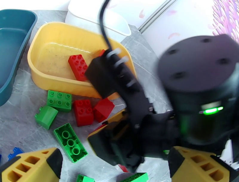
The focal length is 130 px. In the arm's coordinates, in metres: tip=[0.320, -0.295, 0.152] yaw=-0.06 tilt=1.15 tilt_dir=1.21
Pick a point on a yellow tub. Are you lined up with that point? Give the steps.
Yellow tub: at (44, 79)
Where the gripper would land if it went straight down: (73, 158)
Offset right in the image ≈ -0.079 m
Offset up in the image ≈ 0.106 m
Image right, in the arm's axes = (cos(yaw), sin(yaw)) = (cos(-0.06), sin(-0.06)) = (0.998, -0.060)
Image up, in the arm's axes = (-sin(yaw), cos(yaw)) = (0.060, 0.998)
Move = offset right × image right + offset up × image up = -0.079 × (0.998, -0.060) + 0.106 × (0.060, 0.998) = (-0.072, 0.111) m
Target = tip + move = (0.320, -0.295) + (-0.072, 0.111) = (0.248, -0.184) m
Length of the move = √((-0.072)² + 0.111²) = 0.132 m
Lined up (within 0.02 m)? 0.132 ≥ 0.02, so no
